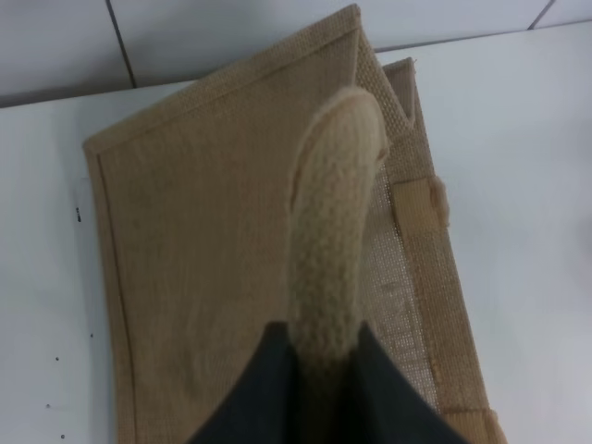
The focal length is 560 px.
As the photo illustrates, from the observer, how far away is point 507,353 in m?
0.477

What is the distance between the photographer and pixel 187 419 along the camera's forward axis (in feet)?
1.372

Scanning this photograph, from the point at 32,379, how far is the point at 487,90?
18.36 inches

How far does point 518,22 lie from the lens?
0.538 metres

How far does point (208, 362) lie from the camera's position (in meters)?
0.410

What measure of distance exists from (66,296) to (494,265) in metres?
0.363

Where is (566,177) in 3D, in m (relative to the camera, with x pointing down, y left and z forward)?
(-0.038, -0.249, 0.520)

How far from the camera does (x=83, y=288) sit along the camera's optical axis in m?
0.468

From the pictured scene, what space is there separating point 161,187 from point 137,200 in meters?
0.027

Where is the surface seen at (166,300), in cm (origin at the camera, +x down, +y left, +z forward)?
(6.3, 9.9, 43.5)

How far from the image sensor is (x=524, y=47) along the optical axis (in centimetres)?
54.7

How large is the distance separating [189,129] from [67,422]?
0.248 m

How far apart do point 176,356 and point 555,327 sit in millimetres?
320

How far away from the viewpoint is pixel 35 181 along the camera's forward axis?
1.584 ft

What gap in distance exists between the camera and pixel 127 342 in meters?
0.450

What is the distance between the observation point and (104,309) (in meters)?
0.466

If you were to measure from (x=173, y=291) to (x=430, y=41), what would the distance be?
0.335m

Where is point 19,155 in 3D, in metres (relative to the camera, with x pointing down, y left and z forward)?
(-0.054, 0.235, 0.487)
